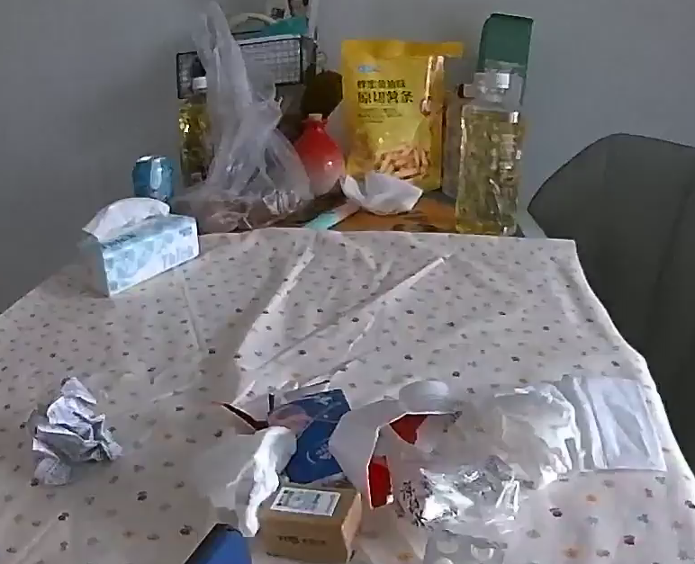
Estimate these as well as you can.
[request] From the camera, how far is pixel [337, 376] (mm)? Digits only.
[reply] 424
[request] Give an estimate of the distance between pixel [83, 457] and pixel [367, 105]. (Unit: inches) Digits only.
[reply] 29.3
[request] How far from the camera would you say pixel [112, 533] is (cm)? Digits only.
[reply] 28.1
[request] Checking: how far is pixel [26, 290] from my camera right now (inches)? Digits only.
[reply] 55.3
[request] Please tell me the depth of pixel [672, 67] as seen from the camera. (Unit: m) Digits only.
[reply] 0.988
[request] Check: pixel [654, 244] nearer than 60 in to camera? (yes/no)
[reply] Yes.
